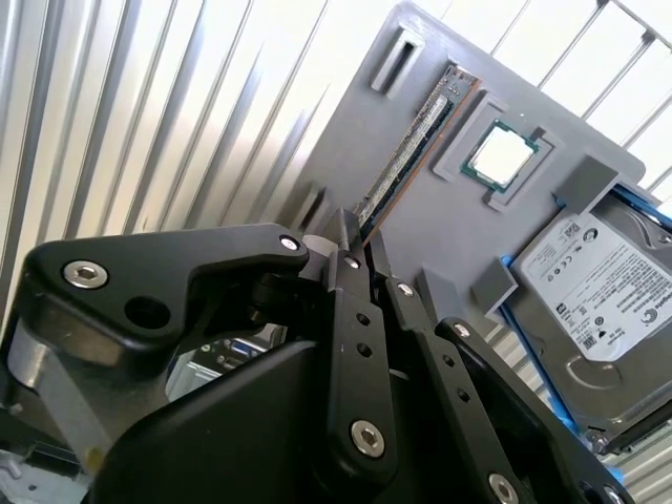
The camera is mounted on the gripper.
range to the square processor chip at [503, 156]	10.6 inches
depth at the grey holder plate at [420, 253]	12.5 inches
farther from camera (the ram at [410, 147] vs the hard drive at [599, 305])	the hard drive
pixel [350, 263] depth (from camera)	5.0 inches
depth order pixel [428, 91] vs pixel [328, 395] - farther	pixel [428, 91]
